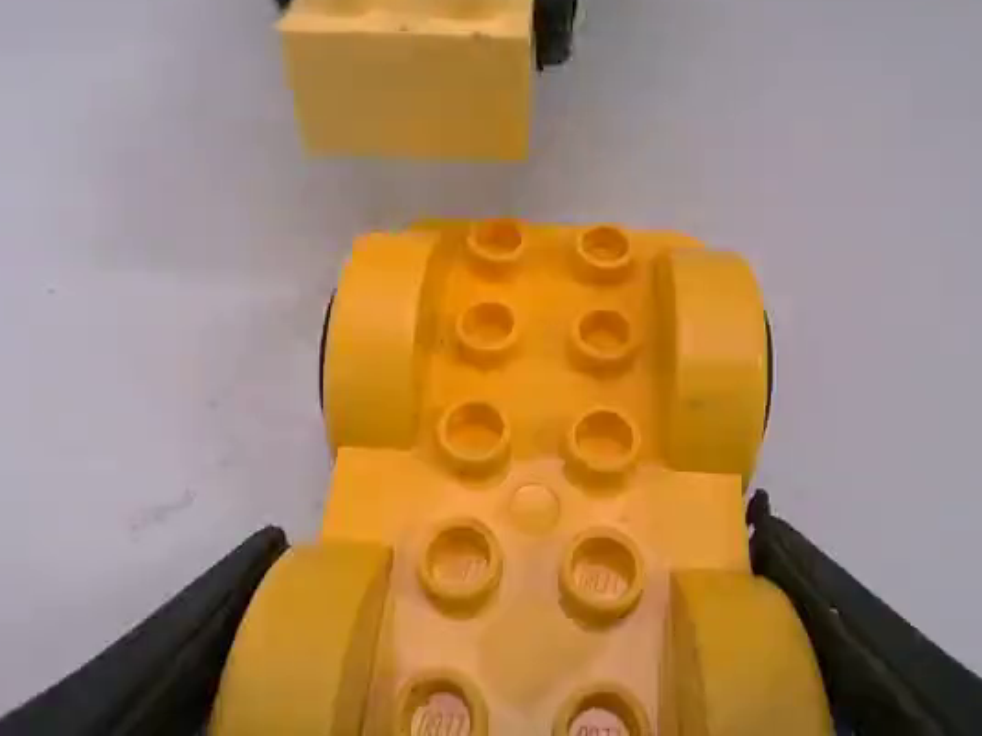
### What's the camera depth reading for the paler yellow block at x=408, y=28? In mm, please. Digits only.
88

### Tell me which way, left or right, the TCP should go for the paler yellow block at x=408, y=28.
left

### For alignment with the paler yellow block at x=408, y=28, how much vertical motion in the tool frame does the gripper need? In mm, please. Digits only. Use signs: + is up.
+64

